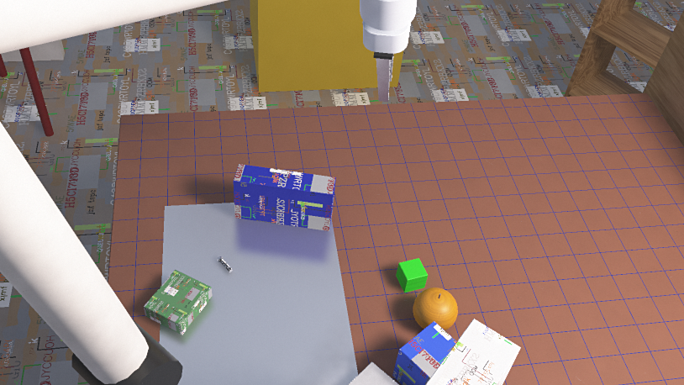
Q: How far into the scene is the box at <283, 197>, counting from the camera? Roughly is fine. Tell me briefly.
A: Roughly 1167 millimetres from the viewpoint.
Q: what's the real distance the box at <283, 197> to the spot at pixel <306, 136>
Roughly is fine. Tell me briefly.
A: I get 240 millimetres.
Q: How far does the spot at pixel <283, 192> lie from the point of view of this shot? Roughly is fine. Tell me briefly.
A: Roughly 1158 millimetres.
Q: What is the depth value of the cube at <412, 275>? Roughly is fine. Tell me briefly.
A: It's roughly 1121 millimetres from the lens.
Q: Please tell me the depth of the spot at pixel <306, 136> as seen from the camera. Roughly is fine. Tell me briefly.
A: About 1375 millimetres from the camera.
